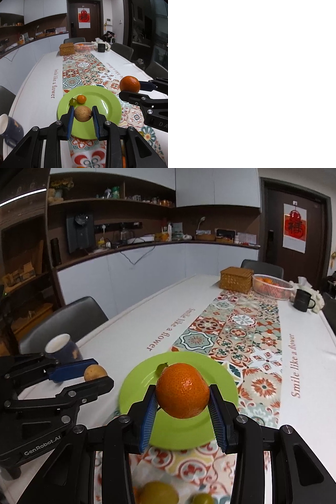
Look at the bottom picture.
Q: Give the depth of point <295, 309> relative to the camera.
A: 590 mm from the camera.
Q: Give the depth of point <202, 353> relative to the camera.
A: 385 mm from the camera.
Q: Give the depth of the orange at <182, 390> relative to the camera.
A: 91 mm from the camera.
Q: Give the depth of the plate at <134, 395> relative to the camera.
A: 284 mm from the camera.
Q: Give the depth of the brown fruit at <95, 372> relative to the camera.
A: 155 mm from the camera.
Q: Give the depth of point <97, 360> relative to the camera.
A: 398 mm from the camera.
